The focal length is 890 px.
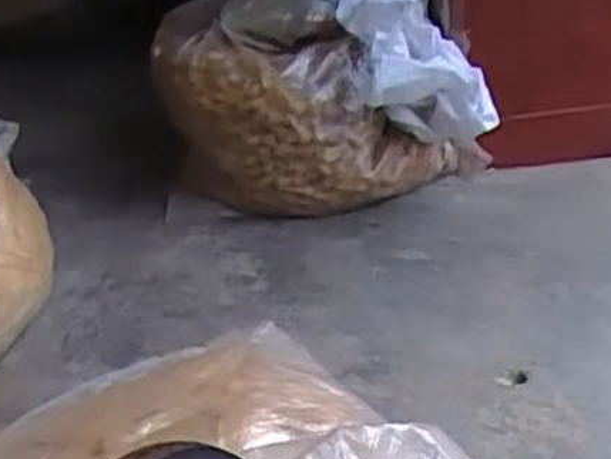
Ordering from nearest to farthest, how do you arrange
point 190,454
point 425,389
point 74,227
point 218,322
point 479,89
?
point 190,454 → point 425,389 → point 218,322 → point 479,89 → point 74,227

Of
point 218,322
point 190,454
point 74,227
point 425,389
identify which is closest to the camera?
point 190,454

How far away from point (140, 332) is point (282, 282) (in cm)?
21.2

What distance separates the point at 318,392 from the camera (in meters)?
0.915

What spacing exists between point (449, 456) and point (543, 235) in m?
0.752

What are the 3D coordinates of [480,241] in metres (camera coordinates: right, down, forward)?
(0.260, 0.018, 1.315)

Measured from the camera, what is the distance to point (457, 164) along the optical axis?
4.851 ft

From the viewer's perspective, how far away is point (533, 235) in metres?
1.332

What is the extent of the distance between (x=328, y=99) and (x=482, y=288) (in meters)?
0.374

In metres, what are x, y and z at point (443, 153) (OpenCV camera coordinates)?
(0.226, -0.125, 1.449)

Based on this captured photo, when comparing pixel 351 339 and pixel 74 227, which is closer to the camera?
pixel 351 339

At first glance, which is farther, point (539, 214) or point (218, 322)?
point (539, 214)

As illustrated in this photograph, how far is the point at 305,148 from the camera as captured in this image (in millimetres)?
1339

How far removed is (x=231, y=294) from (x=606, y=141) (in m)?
0.765

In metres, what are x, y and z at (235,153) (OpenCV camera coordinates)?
(-0.108, -0.119, 1.390)

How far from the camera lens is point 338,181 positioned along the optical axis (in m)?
1.377

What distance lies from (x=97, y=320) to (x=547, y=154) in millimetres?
843

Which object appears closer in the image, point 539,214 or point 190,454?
point 190,454

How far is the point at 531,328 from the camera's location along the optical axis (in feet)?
3.829

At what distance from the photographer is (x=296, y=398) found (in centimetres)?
88.2

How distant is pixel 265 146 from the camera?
4.426 feet

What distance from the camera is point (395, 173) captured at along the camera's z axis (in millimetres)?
1435

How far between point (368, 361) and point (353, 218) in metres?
0.341
